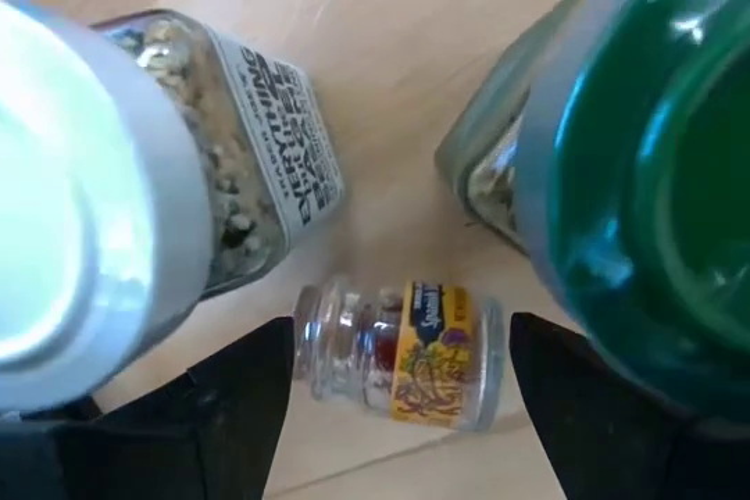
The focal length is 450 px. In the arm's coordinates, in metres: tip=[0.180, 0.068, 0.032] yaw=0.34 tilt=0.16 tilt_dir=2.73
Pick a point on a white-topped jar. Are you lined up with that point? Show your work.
White-topped jar: at (47, 209)
Where the gripper would land: (397, 331)
Error right in the picture ≈ -0.031 m
Error up in the picture ≈ 0.039 m
Picture right, in the arm's axes = (cos(yaw), sin(yaw)) = (cos(0.34), sin(0.34)) = (0.943, 0.333)
Picture up, in the arm's axes = (-sin(yaw), cos(yaw)) = (-0.333, 0.943)
Move = error right × picture right + error up × picture up = -0.031 × (0.943, 0.333) + 0.039 × (-0.333, 0.943) = (-0.042, 0.026) m
Goal = tip + move = (0.180, 0.068) + (-0.042, 0.026) = (0.138, 0.094) m
Distance to move = √((-0.042)² + 0.026²) = 0.049 m
Lined up (within 0.02 m)? 0.049 ≥ 0.02, so no
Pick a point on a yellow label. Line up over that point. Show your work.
Yellow label: at (403, 357)
Where the gripper would land: (397, 331)
Error right in the picture ≈ 0.001 m
Error up in the picture ≈ -0.005 m
Picture right, in the arm's axes = (cos(yaw), sin(yaw)) = (cos(0.34), sin(0.34)) = (0.943, 0.333)
Picture up, in the arm's axes = (-sin(yaw), cos(yaw)) = (-0.333, 0.943)
Move = error right × picture right + error up × picture up = 0.001 × (0.943, 0.333) + (-0.005) × (-0.333, 0.943) = (0.003, -0.004) m
Goal = tip + move = (0.180, 0.068) + (0.003, -0.004) = (0.183, 0.064) m
Distance to move = √(0.003² + (-0.004)²) = 0.005 m
Lined up already (within 0.02 m)? 0.005 < 0.02, so yes
